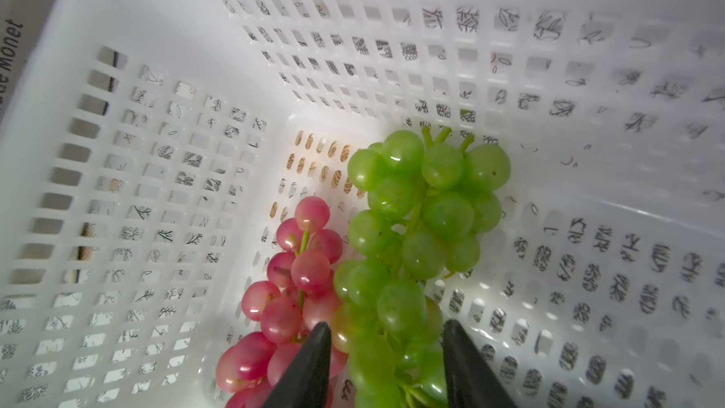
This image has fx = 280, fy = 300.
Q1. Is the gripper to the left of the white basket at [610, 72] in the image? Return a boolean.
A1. true

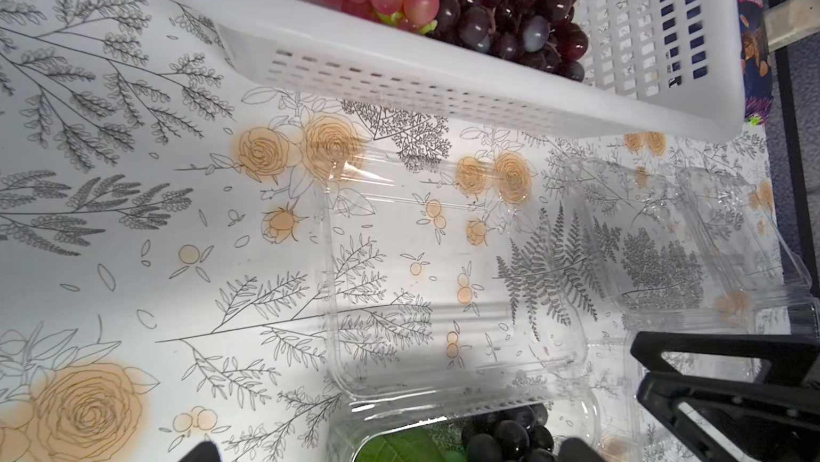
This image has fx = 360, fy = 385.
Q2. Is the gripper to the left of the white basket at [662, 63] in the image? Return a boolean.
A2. true

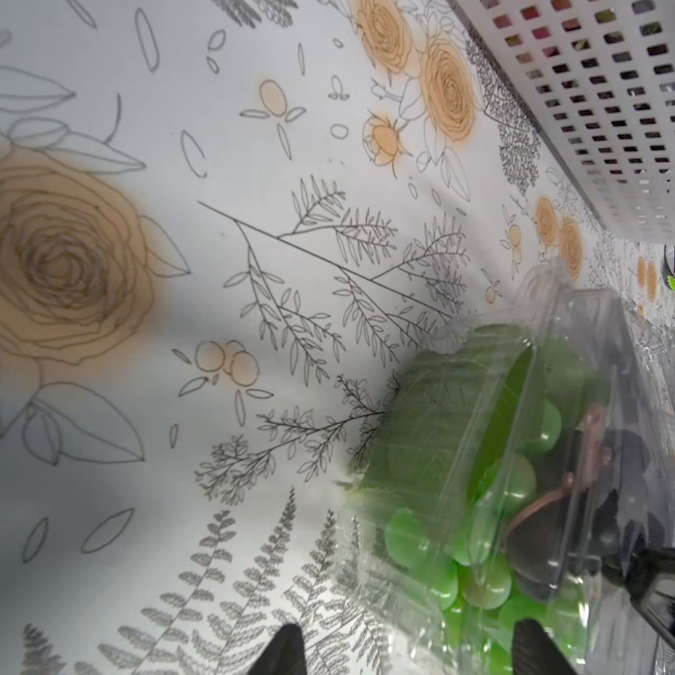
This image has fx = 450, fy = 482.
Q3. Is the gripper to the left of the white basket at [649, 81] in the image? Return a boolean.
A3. true

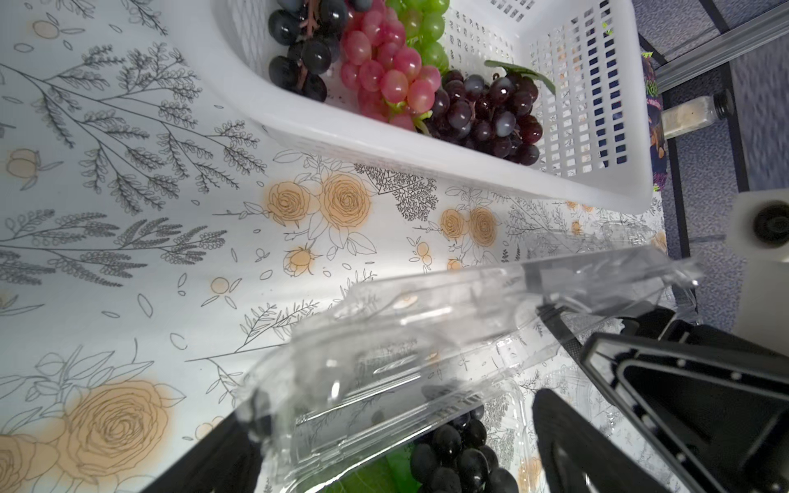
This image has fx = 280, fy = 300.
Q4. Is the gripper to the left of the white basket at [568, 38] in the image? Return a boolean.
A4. true

